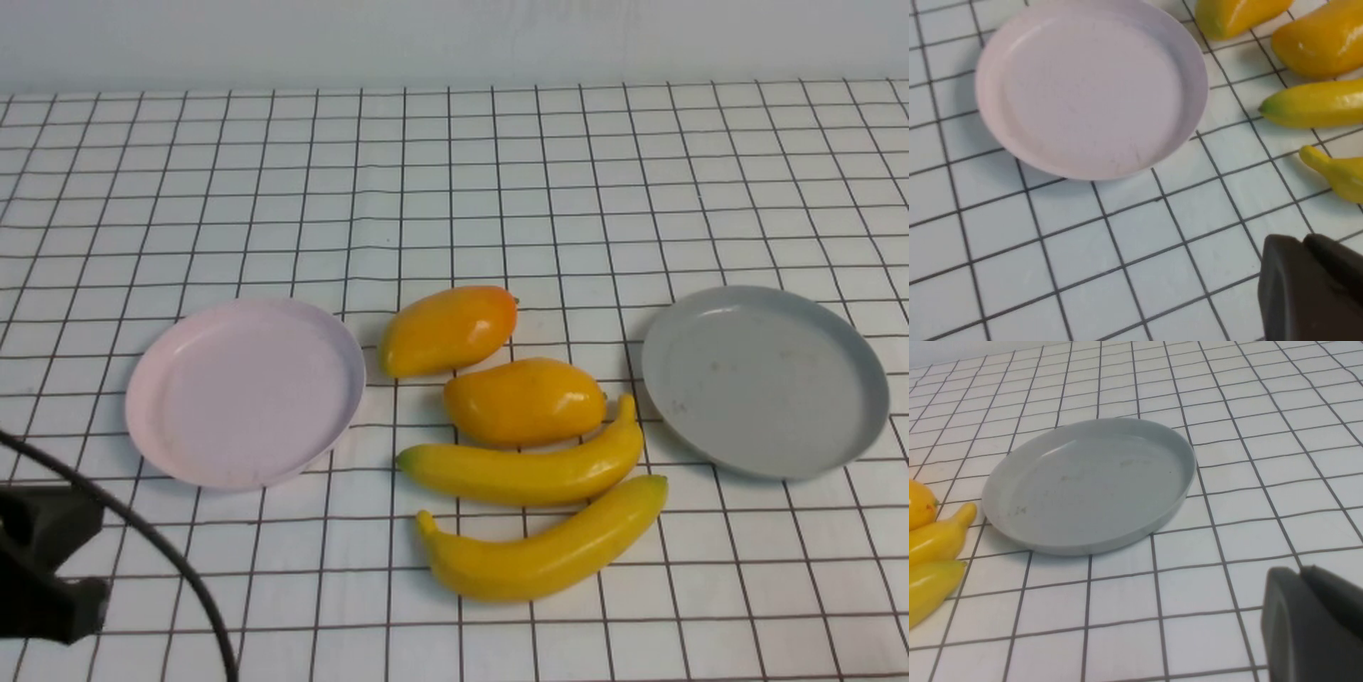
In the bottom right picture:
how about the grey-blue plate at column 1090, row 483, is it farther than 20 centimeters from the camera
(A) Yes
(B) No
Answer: (A) Yes
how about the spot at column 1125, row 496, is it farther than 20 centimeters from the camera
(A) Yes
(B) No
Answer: (A) Yes
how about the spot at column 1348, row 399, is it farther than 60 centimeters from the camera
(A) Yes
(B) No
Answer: (B) No
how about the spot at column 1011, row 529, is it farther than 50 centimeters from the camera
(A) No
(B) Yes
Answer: (A) No
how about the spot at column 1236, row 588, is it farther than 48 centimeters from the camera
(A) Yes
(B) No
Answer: (B) No
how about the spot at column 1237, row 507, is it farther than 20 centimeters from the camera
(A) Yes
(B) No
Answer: (A) Yes
